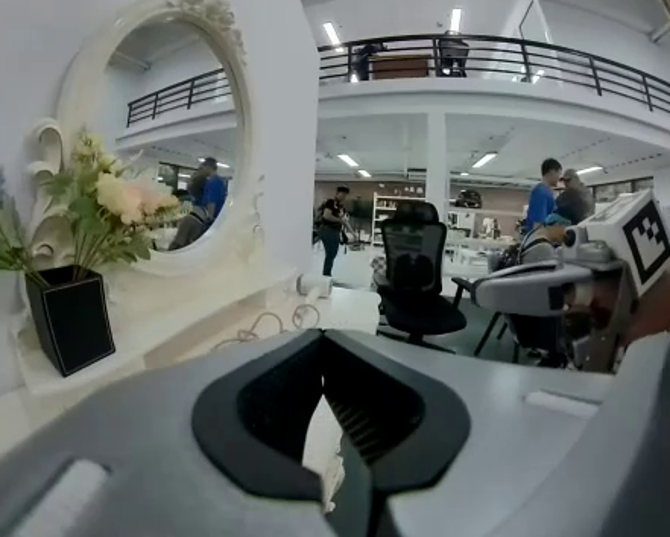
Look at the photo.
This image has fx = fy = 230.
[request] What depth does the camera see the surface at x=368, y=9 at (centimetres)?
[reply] About 278.6 centimetres.
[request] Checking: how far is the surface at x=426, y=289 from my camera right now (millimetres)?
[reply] About 1816 millimetres.
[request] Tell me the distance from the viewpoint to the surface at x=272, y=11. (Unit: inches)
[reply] About 20.7 inches.
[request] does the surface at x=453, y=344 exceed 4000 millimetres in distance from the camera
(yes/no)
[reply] No.
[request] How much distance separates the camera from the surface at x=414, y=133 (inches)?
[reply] About 130.2 inches.
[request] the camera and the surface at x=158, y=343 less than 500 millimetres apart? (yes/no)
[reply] Yes.
